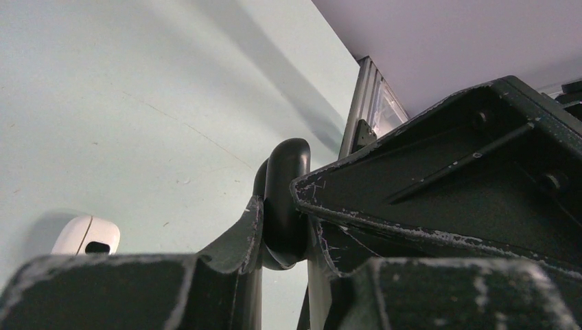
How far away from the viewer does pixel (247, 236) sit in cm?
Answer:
9.5 cm
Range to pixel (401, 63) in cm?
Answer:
77.6 cm
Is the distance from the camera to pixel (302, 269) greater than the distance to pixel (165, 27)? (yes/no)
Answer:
yes
